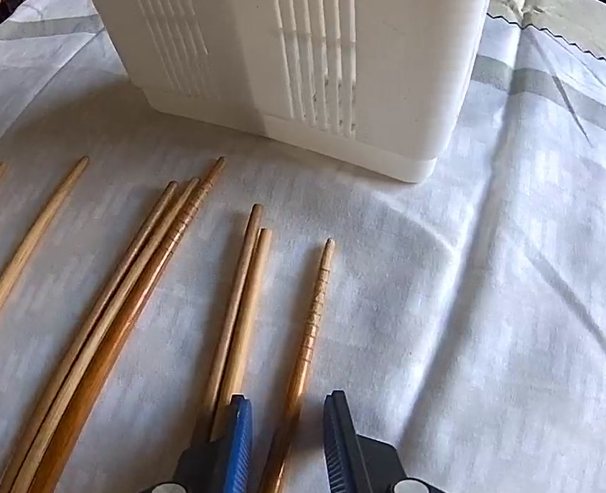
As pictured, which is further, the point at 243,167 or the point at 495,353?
the point at 243,167

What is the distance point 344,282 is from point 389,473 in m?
0.069

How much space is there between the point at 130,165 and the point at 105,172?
0.48 inches

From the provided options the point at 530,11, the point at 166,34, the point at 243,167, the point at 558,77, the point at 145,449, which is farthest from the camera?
the point at 530,11

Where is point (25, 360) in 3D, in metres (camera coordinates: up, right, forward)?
(-0.039, -0.102, 0.136)

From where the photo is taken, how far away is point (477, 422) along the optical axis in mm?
117

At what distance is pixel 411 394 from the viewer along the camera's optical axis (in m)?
0.124

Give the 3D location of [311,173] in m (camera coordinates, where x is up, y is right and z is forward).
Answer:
(0.027, 0.003, 0.164)

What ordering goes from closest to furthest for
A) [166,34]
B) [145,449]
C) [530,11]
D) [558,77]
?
[145,449], [166,34], [558,77], [530,11]

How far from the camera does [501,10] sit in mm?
223

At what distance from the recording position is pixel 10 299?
0.490ft

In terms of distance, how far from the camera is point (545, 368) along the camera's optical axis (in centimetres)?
12.3

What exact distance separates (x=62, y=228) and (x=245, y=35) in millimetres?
105

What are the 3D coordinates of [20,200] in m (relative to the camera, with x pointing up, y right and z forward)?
(0.025, -0.129, 0.174)

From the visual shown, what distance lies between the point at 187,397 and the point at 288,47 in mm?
111

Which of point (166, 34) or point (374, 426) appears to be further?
point (166, 34)

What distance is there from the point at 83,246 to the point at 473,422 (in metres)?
0.152

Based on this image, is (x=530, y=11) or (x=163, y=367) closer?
(x=163, y=367)

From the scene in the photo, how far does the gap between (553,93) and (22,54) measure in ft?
1.075

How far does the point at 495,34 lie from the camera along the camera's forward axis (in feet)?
0.683

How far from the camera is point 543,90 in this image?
0.184 meters

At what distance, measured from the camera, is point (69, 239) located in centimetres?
16.0

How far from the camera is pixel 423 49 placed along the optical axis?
105mm
